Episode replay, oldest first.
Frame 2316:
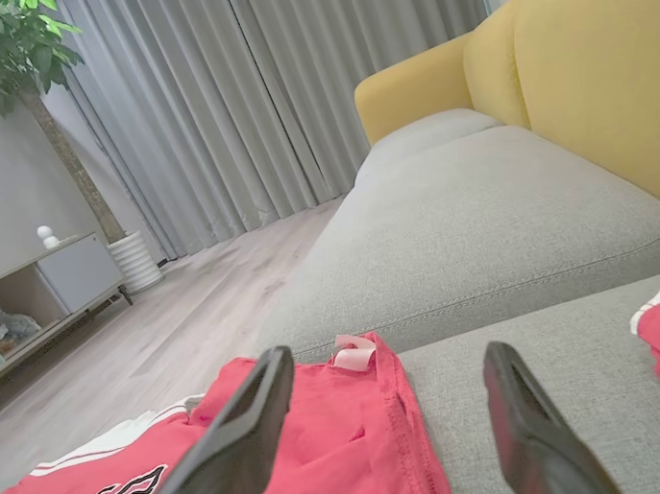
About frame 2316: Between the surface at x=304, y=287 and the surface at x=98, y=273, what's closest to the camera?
the surface at x=304, y=287
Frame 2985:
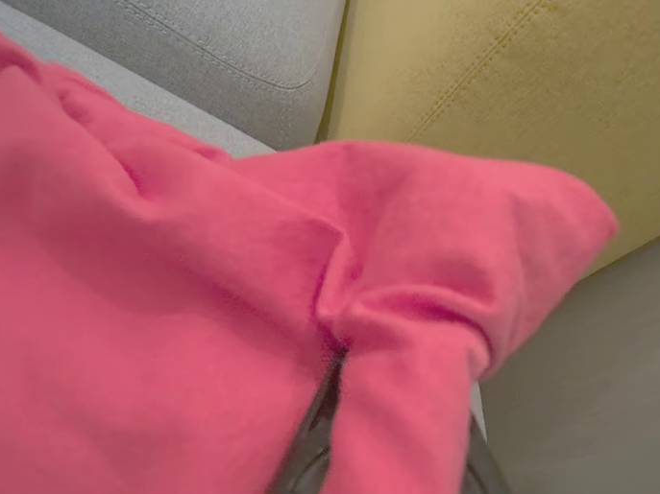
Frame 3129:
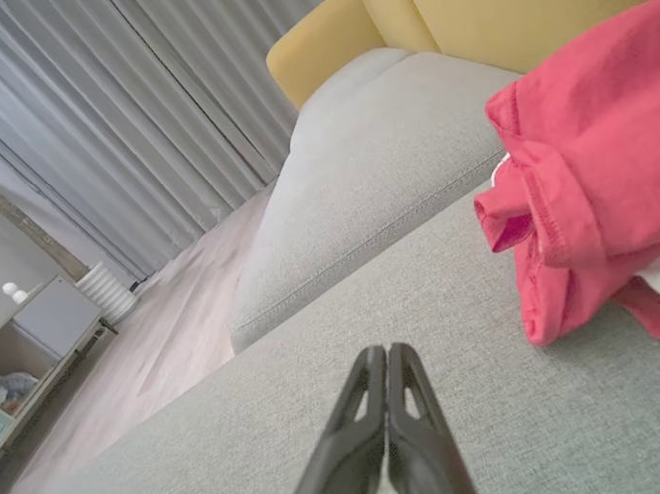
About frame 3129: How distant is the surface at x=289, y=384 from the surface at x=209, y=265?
2631 mm
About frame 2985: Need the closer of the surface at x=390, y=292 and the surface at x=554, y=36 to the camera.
the surface at x=390, y=292
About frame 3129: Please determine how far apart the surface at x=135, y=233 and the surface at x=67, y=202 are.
511 mm
